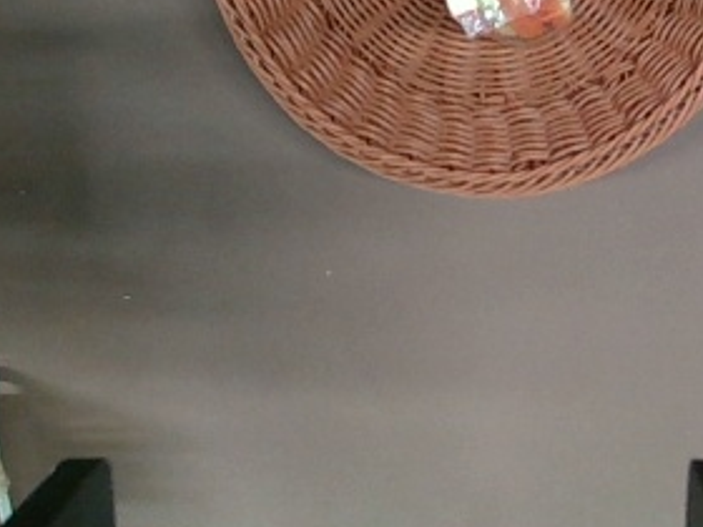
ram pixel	Not found.
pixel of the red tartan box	No red tartan box visible.
round reddish-brown basket (x, y)	column 297, row 1
measured depth of the spot at pixel column 583, row 294	60cm.
